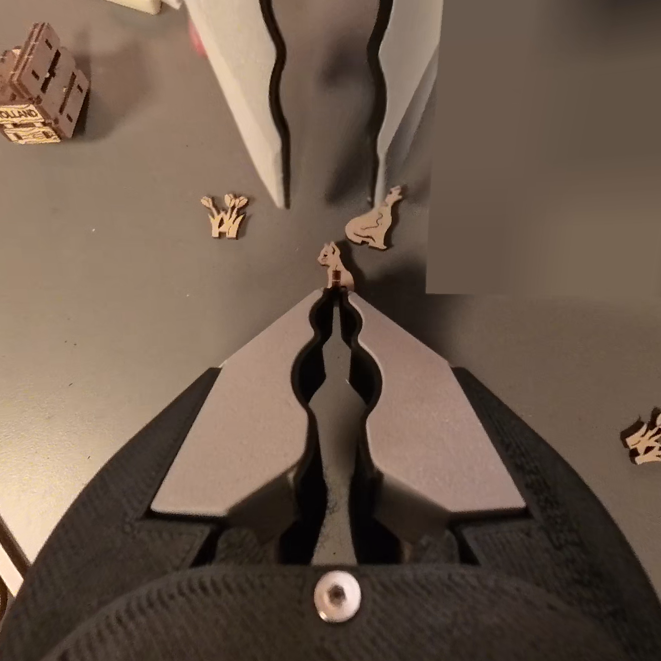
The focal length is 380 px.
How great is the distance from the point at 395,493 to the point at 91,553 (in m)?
0.049

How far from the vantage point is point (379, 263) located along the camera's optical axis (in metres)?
0.162

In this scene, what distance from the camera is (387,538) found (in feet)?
0.467

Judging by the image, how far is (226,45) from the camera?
112 mm

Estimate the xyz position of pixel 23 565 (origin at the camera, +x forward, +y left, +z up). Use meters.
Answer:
(0.146, 0.114, -0.088)

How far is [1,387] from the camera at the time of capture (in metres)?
0.158

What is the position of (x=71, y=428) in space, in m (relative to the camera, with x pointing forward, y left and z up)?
(0.155, 0.102, -0.039)

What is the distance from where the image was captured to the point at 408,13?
0.106m

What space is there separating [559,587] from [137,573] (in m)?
0.061

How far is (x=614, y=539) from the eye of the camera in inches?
2.32

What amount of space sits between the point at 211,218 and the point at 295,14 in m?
0.109

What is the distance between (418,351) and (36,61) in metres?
0.179

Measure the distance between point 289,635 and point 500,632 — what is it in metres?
0.026

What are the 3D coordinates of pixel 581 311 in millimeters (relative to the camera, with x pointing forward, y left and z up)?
(155, -104, 8)

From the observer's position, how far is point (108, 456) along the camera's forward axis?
6.00 inches

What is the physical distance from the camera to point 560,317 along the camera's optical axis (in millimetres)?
155

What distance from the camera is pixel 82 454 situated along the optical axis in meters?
0.153
